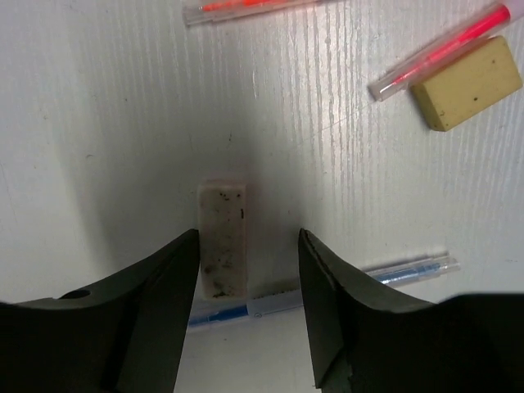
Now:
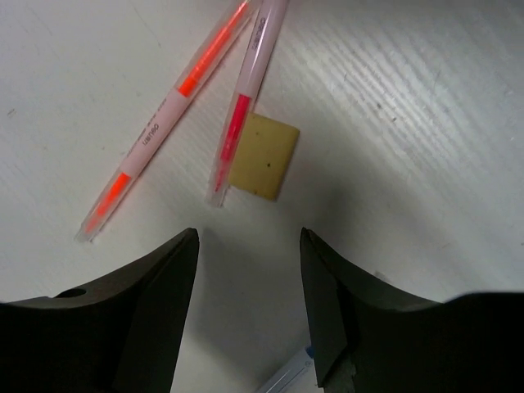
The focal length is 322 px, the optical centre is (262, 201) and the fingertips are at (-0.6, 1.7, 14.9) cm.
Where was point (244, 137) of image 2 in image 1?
[475, 56]
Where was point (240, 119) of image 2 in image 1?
[480, 31]
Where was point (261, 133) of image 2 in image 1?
[497, 64]
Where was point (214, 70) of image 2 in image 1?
out of view
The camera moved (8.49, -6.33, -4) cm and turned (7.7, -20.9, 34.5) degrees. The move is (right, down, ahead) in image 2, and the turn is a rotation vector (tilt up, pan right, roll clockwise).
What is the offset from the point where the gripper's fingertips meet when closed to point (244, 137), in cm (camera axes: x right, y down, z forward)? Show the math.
In image 1: (475, 56)
Lens distortion: small
With the camera's turn undone = (475, 56) rotated by (-7.7, 20.9, -34.5) degrees = (509, -81)
Disparity in x = 509 − 244 = 265 px
Pixels from centre = 509 − 262 = 247 px
Depth = (focal length × move right − pixels from centre × move ahead) / disparity = (322 × 8.49 − 247 × (-4)) / 265 = (2733.78 − (-988)) / 265 = 3721.78 / 265 = 14.0 cm
Right of the camera = (x − centre x) × depth / focal length = (244 − 262) × 14.0 / 322 = -0.8 cm
Down from the camera = (y − centre y) × depth / focal length = (137 − 201) × 14.0 / 322 = -2.8 cm
Offset = (right, down, depth) − fingertips = (-0.8, -2.8, 14.0) − (-0.6, 1.7, 14.9) = (-0.2, -4.5, -0.9) cm
Between the fingers? no
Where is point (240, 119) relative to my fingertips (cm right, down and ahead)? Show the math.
In image 1: (480, 31)
Lens distortion: small
With the camera's turn undone = (480, 31) rotated by (-7.7, 20.9, -34.5) degrees = (494, -104)
Disparity in x = 494 − 240 = 254 px
Pixels from centre = 494 − 262 = 232 px
Depth = (focal length × move right − pixels from centre × move ahead) / disparity = (322 × 8.49 − 232 × (-4)) / 254 = (2733.78 − (-928)) / 254 = 3661.78 / 254 = 14.4 cm
Right of the camera = (x − centre x) × depth / focal length = (240 − 262) × 14.4 / 322 = -1.0 cm
Down from the camera = (y − centre y) × depth / focal length = (119 − 201) × 14.4 / 322 = -3.7 cm
Offset = (right, down, depth) − fingertips = (-1.0, -3.7, 14.4) − (-0.6, 1.7, 14.9) = (-0.4, -5.4, -0.5) cm
Between the fingers? no
